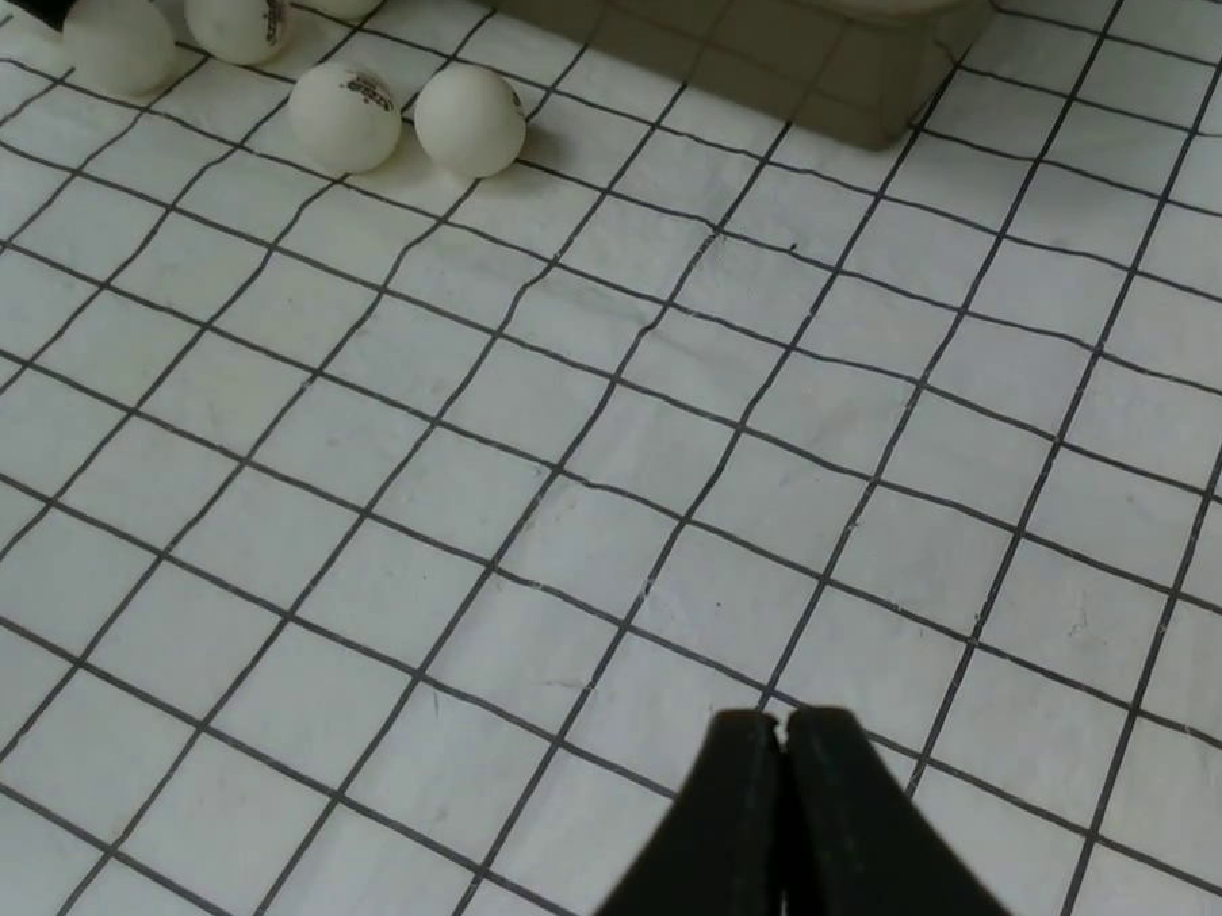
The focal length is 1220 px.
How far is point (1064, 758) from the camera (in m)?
0.347
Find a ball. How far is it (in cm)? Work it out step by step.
Position in the image: (471, 125)
Edge pixels: (422, 92), (520, 150)
Apparent size = √((520 − 422)² + (150 − 92)²) = 114 px
Actual size ≈ 4.1 cm
Distance = focal length × actual size / apparent size = 1220 × 4.1 / 114 = 43.9 cm
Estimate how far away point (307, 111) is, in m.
0.464
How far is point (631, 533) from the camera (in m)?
0.395
